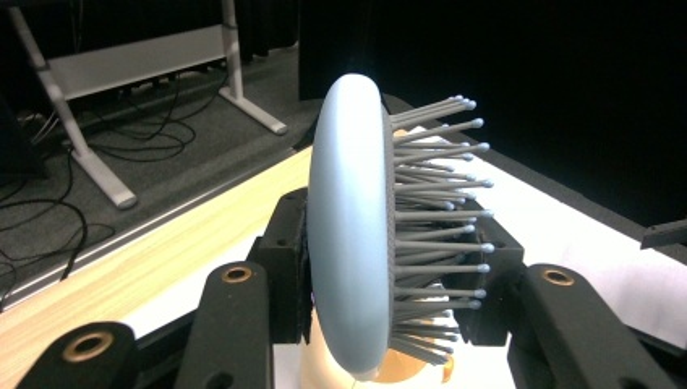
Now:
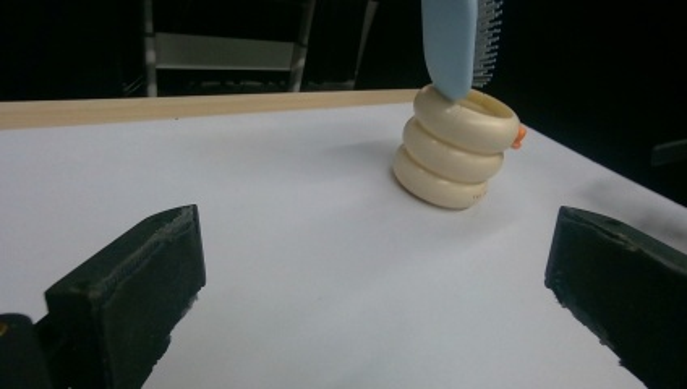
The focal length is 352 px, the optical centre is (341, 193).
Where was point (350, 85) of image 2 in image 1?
[299, 47]
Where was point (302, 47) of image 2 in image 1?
[231, 30]
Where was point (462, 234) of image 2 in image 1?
out of view
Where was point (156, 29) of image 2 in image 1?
[49, 58]
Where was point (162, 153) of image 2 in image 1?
out of view
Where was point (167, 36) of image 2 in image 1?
[66, 61]
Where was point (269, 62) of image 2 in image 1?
[198, 55]
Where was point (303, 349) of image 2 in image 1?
out of view
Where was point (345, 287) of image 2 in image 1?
out of view
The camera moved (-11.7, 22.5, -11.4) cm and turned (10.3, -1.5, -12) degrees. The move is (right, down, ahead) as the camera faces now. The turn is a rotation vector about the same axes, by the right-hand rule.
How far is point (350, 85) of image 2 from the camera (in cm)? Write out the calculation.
Same point in image 1: (299, 47)
Lens distortion: small
With the camera's turn undone = (299, 47) rotated by (-10.3, 1.5, 12) degrees = (333, 112)
Disparity in y = 112 - 85 = 27 px
Pixels from centre = 112 - 193 = -81 px
Depth = (focal length * move down - pixels from centre * move ahead) / disparity = (352 * 22.5 - (-81) * (-11.4)) / 27 = (7920 - 923.4) / 27 = 6996.6 / 27 = 259.1 cm
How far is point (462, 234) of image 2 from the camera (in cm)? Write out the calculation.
Same point in image 1: out of view, so can't triangulate
Depth by eye ~ 32.2 cm
